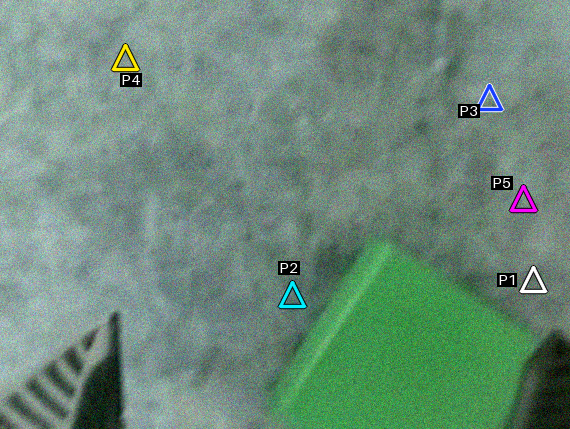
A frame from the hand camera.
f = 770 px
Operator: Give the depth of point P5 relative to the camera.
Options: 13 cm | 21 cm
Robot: 13 cm
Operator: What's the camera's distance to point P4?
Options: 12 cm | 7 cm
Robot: 12 cm
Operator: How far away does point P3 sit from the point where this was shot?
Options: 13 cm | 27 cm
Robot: 13 cm
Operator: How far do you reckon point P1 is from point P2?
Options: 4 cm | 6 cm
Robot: 4 cm
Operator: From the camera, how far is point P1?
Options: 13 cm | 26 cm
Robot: 13 cm
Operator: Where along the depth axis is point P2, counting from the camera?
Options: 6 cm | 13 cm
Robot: 13 cm
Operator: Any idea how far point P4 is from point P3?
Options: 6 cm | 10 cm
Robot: 6 cm
